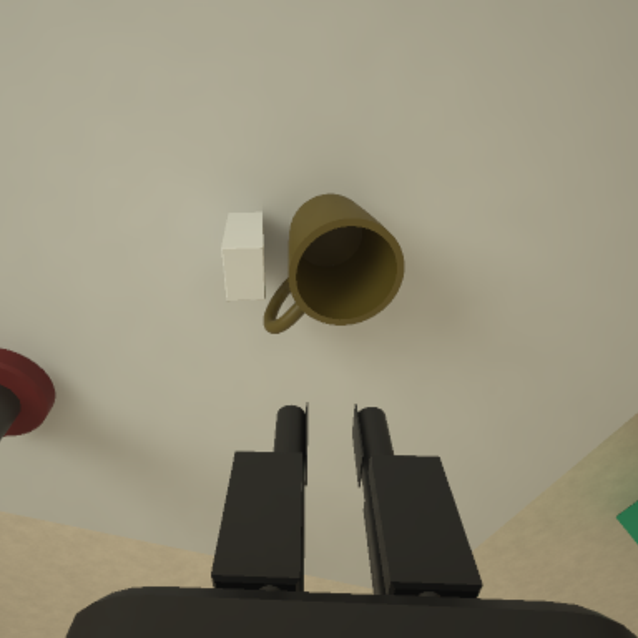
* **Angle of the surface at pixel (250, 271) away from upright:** 90°
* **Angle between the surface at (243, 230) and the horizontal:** 90°
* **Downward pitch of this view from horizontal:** 58°
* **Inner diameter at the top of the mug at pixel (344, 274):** 63mm
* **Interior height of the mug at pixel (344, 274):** 74mm
